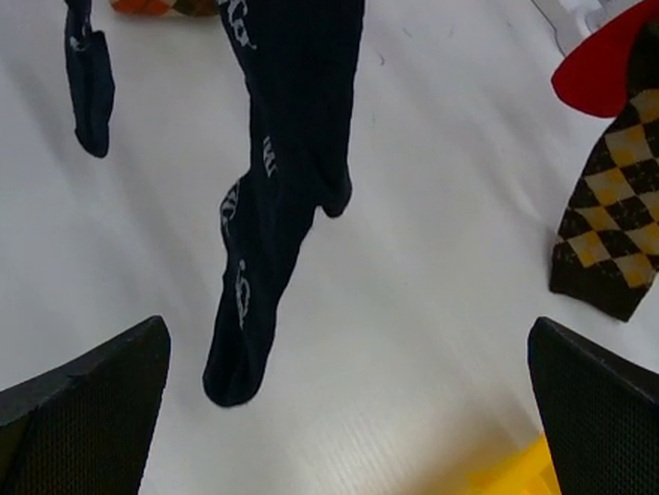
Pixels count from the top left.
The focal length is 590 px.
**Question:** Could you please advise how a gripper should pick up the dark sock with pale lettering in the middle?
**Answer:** Pinch a fold of fabric gently.

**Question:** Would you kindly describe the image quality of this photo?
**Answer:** The image is somewhat soft and grainy, though the main objects are still easy to make out.

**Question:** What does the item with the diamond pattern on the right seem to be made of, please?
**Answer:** It seems to be made of soft knitted fabric.

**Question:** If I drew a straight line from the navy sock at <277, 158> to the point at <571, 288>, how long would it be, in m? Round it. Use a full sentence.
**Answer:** The distance of the navy sock at <277, 158> from the point at <571, 288> is about 0.32 m.

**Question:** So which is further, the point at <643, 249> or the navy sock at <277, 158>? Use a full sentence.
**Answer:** Of the two, the point at <643, 249> and the navy sock at <277, 158>, the farther is the point at <643, 249>.

